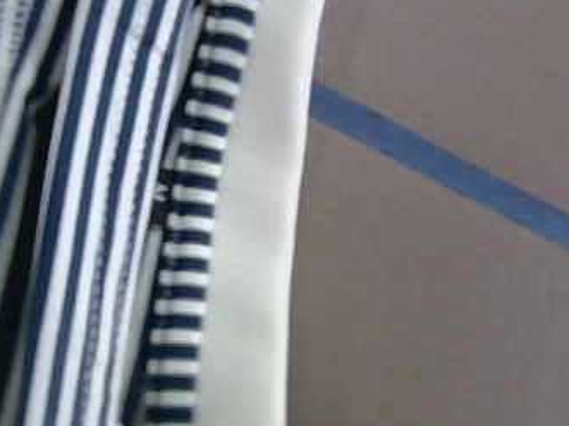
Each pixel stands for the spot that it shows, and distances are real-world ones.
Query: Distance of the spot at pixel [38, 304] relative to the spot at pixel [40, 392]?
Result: 16 mm
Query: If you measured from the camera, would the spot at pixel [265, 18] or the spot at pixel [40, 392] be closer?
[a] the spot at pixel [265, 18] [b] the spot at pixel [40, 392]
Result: [b]
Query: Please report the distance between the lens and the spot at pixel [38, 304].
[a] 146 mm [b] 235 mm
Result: [a]
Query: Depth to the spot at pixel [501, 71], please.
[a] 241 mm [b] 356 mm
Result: [a]
